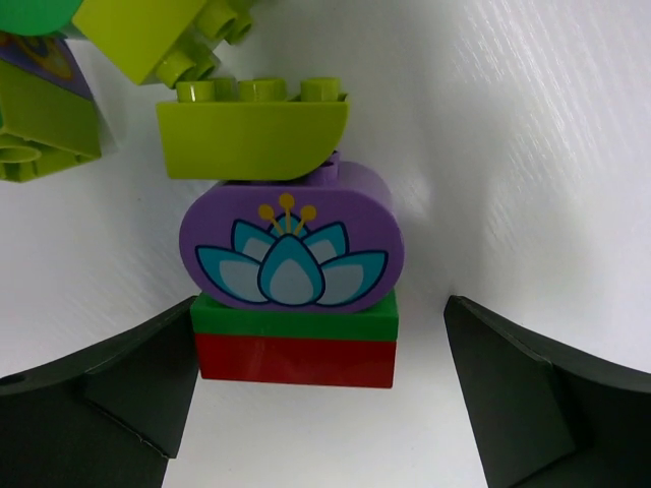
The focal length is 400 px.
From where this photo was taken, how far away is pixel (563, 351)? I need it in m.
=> Somewhere near 0.093 m.
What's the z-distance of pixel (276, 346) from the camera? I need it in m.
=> The camera is 0.126 m from pixel (276, 346).
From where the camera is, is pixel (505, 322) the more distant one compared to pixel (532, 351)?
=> Yes.
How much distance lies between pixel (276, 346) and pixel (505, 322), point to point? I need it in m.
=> They're about 0.069 m apart.
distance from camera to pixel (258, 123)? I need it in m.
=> I'd say 0.098 m.
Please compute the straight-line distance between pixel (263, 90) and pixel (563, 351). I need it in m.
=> Just about 0.095 m.
